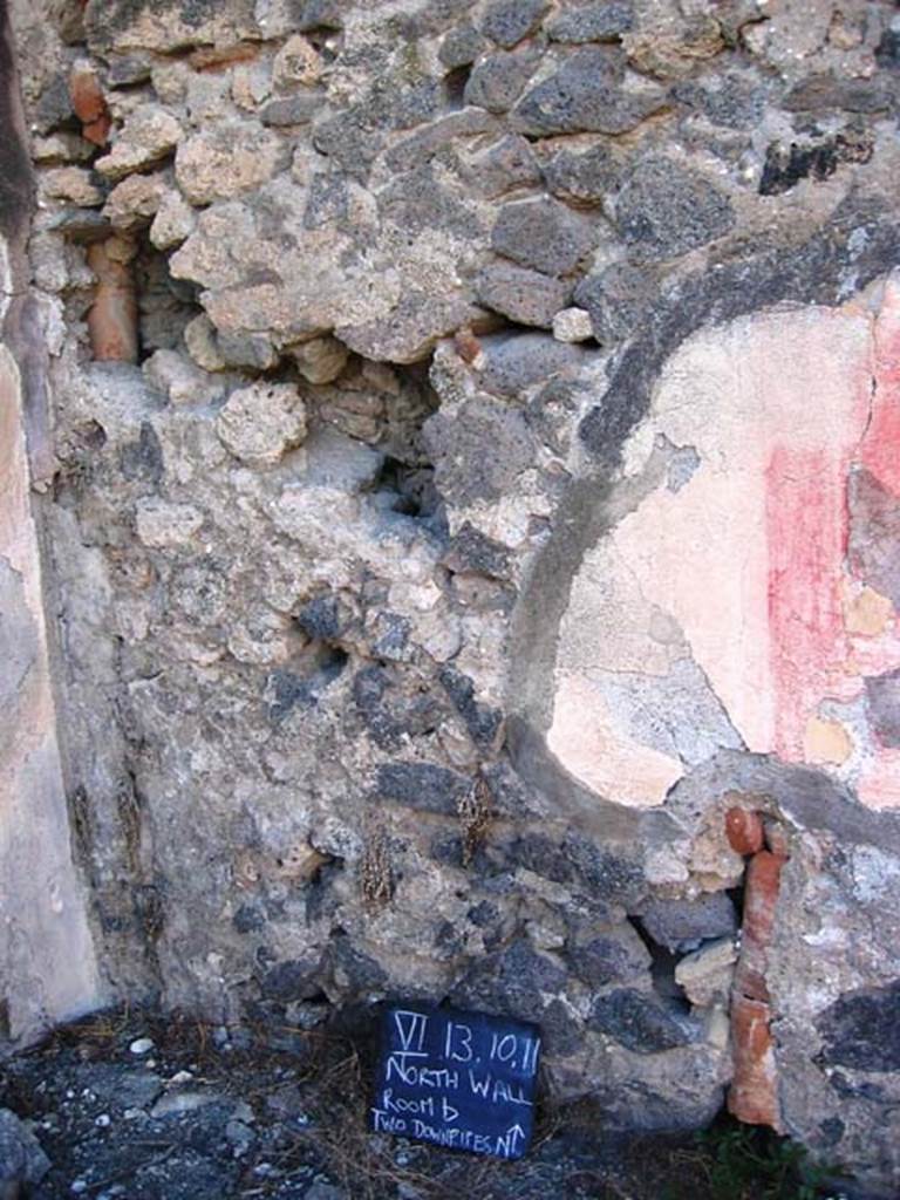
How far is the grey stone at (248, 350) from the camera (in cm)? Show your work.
Edges: (217, 347), (279, 353)
Physical size ≈ 12.0 cm
Size in the image = sqrt((279 - 217)^2 + (353 - 347)^2) = 62 px
Focal length ≈ 1370 px
Distance from the camera = focal length * physical size / size in the image = 1370 * 12.0 / 62 = 265.2 cm
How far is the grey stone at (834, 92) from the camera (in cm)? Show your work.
Edges: (787, 94), (899, 97)
Physical size ≈ 17.0 cm
Size in the image = sqrt((899 - 787)^2 + (97 - 94)^2) = 112 px
Distance from the camera = focal length * physical size / size in the image = 1370 * 17.0 / 112 = 207.9 cm
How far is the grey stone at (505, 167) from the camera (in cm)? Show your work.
Edges: (468, 185), (532, 153)
Physical size ≈ 12.1 cm
Size in the image = sqrt((532 - 468)^2 + (185 - 153)^2) = 72 px
Distance from the camera = focal length * physical size / size in the image = 1370 * 12.1 / 72 = 230.2 cm
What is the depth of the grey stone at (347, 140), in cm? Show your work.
Edges: (317, 127), (370, 171)
Physical size ≈ 12.3 cm
Size in the image = sqrt((370 - 317)^2 + (171 - 127)^2) = 69 px
Distance from the camera = focal length * physical size / size in the image = 1370 * 12.3 / 69 = 244.2 cm
